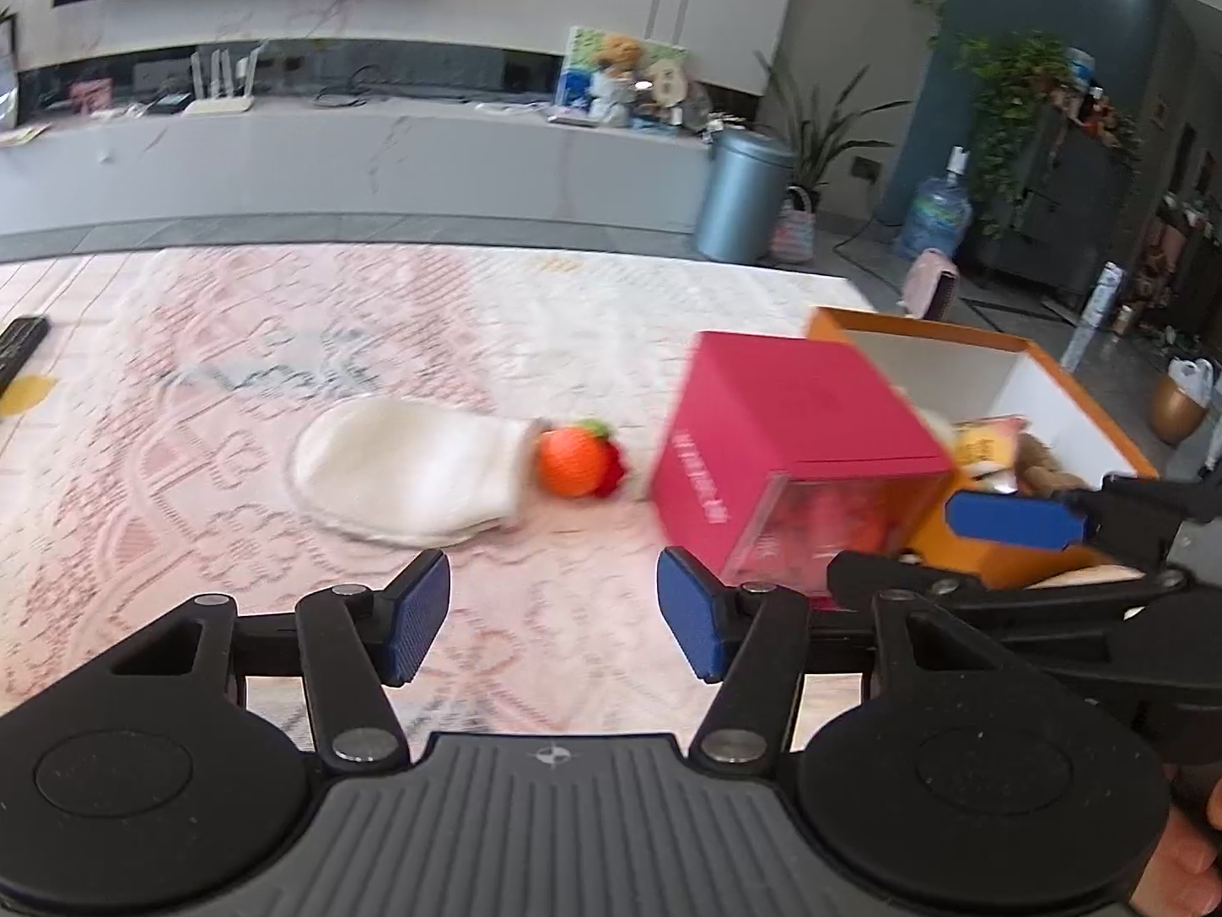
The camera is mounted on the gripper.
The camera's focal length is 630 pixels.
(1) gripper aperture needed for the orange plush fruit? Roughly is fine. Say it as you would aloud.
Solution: Four centimetres
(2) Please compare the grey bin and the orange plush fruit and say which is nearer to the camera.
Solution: The orange plush fruit
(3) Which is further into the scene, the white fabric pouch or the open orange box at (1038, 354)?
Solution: The open orange box
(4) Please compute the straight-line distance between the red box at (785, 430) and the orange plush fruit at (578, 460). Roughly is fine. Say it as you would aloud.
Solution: Thirteen centimetres
